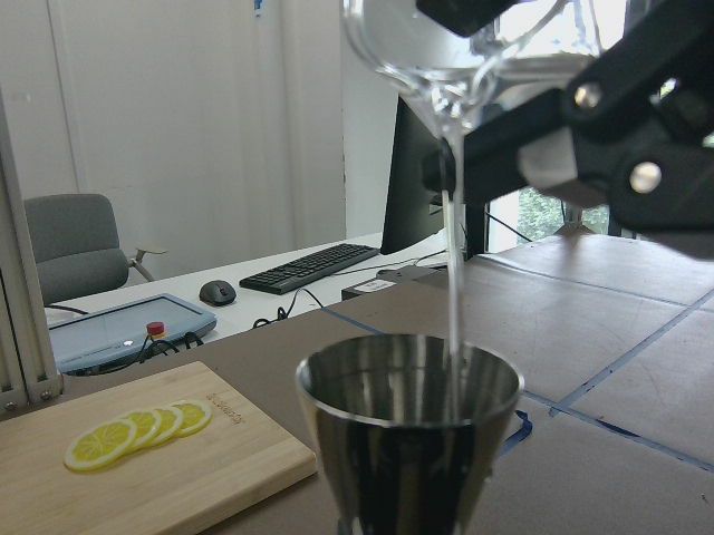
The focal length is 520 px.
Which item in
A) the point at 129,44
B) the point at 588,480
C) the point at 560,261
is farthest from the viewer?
the point at 129,44

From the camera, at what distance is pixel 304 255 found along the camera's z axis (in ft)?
4.999

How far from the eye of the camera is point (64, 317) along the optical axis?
41.81 inches

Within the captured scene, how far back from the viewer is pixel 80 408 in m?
0.507

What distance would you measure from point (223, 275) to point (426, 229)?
565 millimetres

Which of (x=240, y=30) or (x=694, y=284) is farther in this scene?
(x=240, y=30)

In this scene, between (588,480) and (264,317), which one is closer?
(588,480)

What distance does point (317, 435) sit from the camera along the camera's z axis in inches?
5.60

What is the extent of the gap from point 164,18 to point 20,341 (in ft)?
7.604

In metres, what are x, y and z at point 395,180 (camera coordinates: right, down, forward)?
(0.069, -0.164, 0.940)

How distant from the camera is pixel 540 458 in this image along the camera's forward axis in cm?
44.4

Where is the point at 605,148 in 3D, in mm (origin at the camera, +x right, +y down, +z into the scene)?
(53, -26, 110)

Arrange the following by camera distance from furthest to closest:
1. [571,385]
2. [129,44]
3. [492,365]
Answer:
[129,44] → [571,385] → [492,365]

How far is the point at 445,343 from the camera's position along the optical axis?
17.7 cm

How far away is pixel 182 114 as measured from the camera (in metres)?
2.546

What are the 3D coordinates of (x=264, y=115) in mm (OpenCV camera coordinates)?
(-457, -766, 2559)

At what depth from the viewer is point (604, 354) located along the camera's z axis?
0.632m

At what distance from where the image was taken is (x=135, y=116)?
2397mm

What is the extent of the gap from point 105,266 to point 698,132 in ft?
7.677

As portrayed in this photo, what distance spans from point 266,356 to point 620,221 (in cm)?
58.2

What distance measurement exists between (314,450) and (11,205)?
0.371 metres

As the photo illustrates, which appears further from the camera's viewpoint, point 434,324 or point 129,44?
point 129,44

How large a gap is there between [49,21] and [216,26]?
0.758 metres
